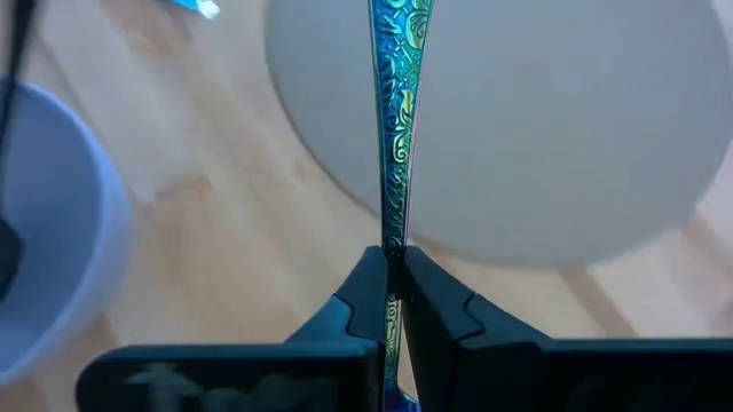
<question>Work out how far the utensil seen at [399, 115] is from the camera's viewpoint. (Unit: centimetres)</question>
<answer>It's 9.3 cm away.</answer>
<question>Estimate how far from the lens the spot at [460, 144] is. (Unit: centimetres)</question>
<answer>I'd estimate 26.2 cm.</answer>
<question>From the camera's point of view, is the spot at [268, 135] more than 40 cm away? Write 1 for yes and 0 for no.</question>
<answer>0</answer>
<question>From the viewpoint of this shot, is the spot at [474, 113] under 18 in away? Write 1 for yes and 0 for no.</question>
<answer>1</answer>
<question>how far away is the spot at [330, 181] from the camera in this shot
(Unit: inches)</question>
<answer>Roughly 9.8 in from the viewpoint.</answer>
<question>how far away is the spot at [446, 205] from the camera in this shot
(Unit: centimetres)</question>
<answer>About 25.0 cm from the camera.</answer>
